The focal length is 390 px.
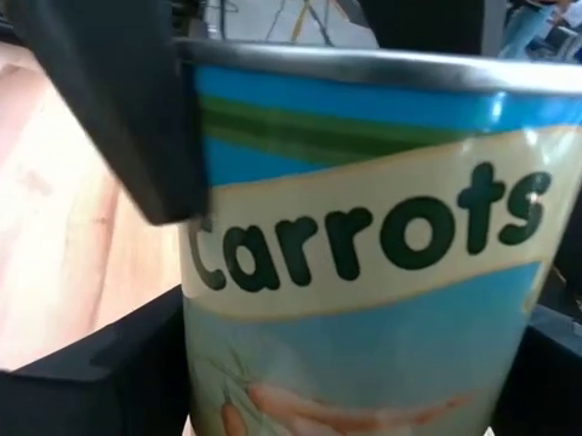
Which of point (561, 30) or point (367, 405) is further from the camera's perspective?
point (561, 30)

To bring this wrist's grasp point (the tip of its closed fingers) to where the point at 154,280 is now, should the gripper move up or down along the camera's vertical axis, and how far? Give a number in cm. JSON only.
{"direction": "down", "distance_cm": 3.1}

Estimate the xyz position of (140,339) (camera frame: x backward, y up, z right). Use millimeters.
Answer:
(-68, -21, -26)

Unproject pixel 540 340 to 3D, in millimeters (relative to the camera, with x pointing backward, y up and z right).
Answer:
(-68, -22, 44)

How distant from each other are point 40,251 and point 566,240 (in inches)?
100.01

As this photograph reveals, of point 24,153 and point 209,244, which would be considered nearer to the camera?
point 209,244

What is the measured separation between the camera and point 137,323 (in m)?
0.074

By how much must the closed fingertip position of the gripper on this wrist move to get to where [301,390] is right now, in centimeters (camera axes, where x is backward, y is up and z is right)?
(4.7, -0.8, -1.0)

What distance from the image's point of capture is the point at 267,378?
2.50 inches

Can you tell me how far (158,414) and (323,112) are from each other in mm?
62

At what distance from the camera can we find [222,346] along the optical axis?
67mm

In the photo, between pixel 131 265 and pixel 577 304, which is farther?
pixel 577 304

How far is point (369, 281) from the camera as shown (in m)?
0.055

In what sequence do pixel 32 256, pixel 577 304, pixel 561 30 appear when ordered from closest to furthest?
pixel 32 256 → pixel 577 304 → pixel 561 30

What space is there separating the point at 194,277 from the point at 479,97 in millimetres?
52

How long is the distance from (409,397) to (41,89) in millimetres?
500

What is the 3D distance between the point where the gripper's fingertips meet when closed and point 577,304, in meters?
2.473

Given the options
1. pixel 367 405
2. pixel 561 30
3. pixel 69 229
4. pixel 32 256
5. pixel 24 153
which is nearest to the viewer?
pixel 367 405

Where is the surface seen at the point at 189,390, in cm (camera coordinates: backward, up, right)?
(-8.7, -3.8, -2.3)

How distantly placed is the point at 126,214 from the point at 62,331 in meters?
0.118

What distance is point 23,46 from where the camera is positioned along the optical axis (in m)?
0.466

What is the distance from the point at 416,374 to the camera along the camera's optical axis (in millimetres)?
59

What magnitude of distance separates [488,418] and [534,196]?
4.3cm

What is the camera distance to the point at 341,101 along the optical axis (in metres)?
0.048

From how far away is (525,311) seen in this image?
0.207 feet

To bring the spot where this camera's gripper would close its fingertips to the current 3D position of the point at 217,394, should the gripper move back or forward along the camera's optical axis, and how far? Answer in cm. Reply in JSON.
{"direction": "back", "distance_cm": 3.8}

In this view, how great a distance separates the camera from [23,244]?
299 mm
